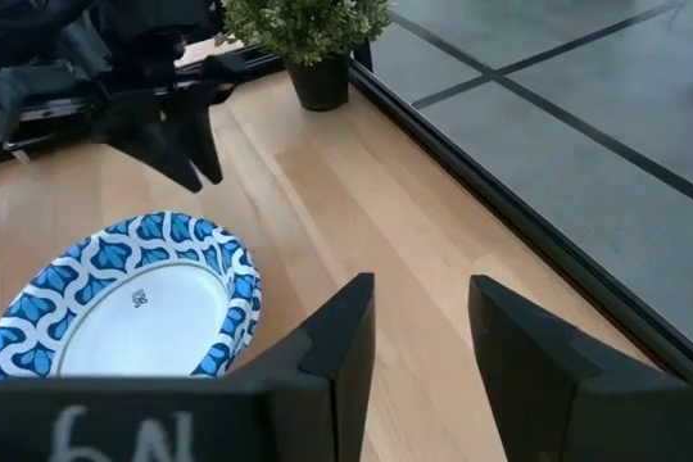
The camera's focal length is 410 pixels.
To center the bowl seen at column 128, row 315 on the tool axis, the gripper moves 0.211 m left and 0.125 m down.
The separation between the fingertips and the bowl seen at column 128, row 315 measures 0.311 m.
